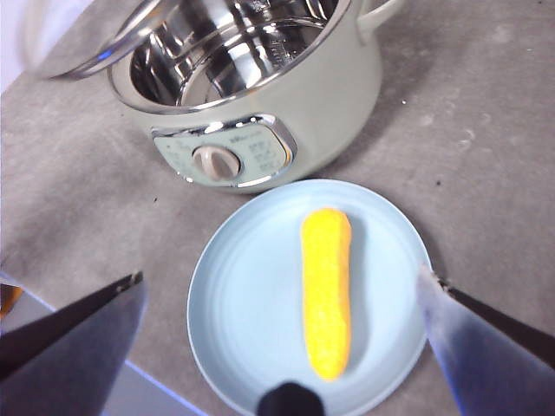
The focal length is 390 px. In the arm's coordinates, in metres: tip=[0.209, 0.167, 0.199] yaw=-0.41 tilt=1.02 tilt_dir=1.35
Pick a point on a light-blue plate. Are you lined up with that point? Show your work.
Light-blue plate: at (245, 292)
Spot straight below the gripper: (359, 388)
Error right in the image ≈ -0.092 m
Error up in the image ≈ 0.083 m
Image right, in the arm's axes = (cos(yaw), sin(yaw)) = (cos(-0.41), sin(-0.41)) = (0.917, -0.399)
Image up, in the arm's axes = (-sin(yaw), cos(yaw)) = (0.399, 0.917)
Move = error right * image right + error up * image up = -0.092 * (0.917, -0.399) + 0.083 * (0.399, 0.917) = (-0.051, 0.113) m
Target = tip + move = (0.209, 0.167) + (-0.051, 0.113) = (0.158, 0.280) m
Distance to move = sqrt((-0.051)^2 + 0.113^2) = 0.124 m
Lined up (within 0.02 m)? 0.124 >= 0.02, so no
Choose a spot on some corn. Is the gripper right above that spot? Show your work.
Corn: at (326, 229)
Spot straight below the gripper: (359, 388)
Error right in the image ≈ -0.008 m
Error up in the image ≈ 0.110 m
Image right, in the arm's axes = (cos(yaw), sin(yaw)) = (cos(-0.41), sin(-0.41)) = (0.917, -0.399)
Image up, in the arm's axes = (-sin(yaw), cos(yaw)) = (0.399, 0.917)
Move = error right * image right + error up * image up = -0.008 * (0.917, -0.399) + 0.110 * (0.399, 0.917) = (0.037, 0.104) m
Target = tip + move = (0.209, 0.167) + (0.037, 0.104) = (0.246, 0.271) m
Distance to move = sqrt(0.037^2 + 0.104^2) = 0.110 m
Lined up (within 0.02 m)? 0.110 >= 0.02, so no
